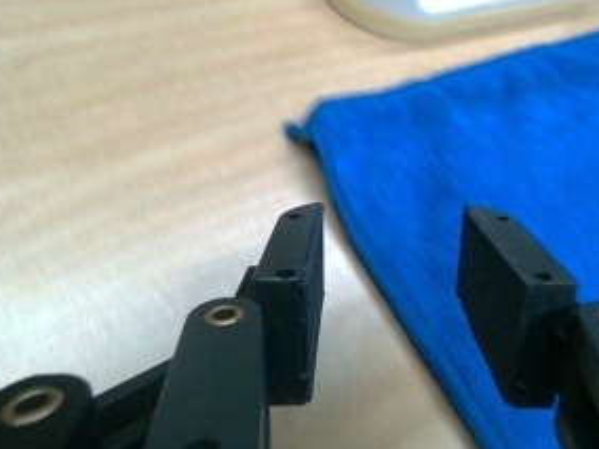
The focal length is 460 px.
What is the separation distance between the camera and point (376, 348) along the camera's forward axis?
0.398 feet

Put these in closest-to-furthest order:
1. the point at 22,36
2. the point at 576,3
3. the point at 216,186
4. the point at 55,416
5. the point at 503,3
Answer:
the point at 55,416 → the point at 216,186 → the point at 22,36 → the point at 503,3 → the point at 576,3

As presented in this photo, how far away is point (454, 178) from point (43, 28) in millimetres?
154

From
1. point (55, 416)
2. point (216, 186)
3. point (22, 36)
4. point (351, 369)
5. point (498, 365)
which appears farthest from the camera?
point (22, 36)

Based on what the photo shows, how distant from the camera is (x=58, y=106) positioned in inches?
5.91

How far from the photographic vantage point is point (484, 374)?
120 mm

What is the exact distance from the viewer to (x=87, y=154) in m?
0.142

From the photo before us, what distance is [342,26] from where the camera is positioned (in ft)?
0.651

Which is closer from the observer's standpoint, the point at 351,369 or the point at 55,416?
the point at 55,416

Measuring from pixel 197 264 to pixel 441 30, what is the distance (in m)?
0.154

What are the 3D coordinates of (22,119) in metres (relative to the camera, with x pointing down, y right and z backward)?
(-0.032, -0.083, -0.146)

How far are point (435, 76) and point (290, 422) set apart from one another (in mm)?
145

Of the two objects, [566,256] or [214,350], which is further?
[566,256]

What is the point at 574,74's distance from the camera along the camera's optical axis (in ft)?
0.664

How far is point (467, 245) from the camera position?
0.315 ft

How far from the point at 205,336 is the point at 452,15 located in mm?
189

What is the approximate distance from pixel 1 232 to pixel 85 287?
2.7 centimetres

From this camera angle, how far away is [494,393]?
0.385 feet

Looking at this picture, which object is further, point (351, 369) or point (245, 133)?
point (245, 133)

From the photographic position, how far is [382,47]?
0.639 feet

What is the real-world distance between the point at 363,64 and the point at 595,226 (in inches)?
4.30

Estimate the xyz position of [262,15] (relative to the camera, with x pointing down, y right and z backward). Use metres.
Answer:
(-0.088, -0.015, -0.194)

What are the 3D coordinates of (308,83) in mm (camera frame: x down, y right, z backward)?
(-54, 4, -174)
